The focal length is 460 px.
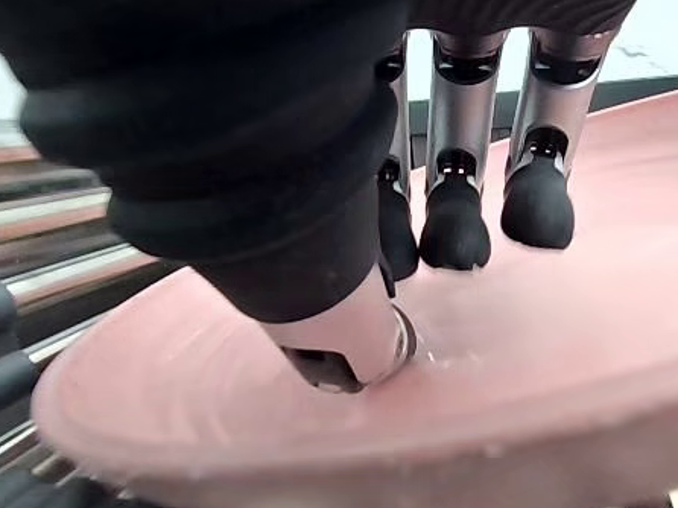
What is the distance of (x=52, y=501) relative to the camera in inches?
3.41

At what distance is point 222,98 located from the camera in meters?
0.047

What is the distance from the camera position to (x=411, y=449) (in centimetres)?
6.1

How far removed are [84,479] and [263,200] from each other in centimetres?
6.7

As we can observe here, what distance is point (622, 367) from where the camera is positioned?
10.5 centimetres

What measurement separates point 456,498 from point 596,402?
2.2 cm

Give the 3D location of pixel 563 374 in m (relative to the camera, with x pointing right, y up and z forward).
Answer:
(0.057, -0.031, 0.111)

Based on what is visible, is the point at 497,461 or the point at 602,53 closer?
the point at 497,461

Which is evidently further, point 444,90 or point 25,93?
point 444,90

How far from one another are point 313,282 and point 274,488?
1.11 inches

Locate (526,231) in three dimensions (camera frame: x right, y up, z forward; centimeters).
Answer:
(4.8, 0.6, 11.3)

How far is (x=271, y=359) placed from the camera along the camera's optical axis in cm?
14.0

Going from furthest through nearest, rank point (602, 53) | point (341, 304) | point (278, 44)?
point (602, 53) > point (341, 304) > point (278, 44)

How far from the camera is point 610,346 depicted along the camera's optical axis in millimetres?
115

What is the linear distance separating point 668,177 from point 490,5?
16.3 cm

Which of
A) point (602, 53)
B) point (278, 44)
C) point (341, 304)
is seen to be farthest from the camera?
point (602, 53)

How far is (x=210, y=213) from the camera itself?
0.053 meters

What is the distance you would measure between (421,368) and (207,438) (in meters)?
0.059

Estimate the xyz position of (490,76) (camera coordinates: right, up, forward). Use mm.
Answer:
(40, 47, 118)

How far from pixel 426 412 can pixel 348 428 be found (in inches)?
0.74

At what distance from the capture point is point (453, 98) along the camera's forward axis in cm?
12.5

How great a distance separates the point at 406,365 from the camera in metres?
0.132
